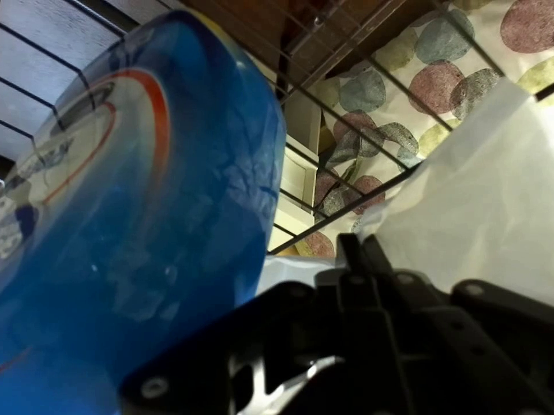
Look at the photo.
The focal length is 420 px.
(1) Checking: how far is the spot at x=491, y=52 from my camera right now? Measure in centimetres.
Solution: 93.5 cm
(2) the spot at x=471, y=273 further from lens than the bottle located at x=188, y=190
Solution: yes
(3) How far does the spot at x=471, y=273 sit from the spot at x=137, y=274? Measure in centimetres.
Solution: 13.9 cm
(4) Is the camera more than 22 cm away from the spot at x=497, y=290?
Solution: no
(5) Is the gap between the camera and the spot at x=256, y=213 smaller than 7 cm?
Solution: no
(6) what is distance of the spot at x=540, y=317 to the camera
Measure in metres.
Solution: 0.105 m
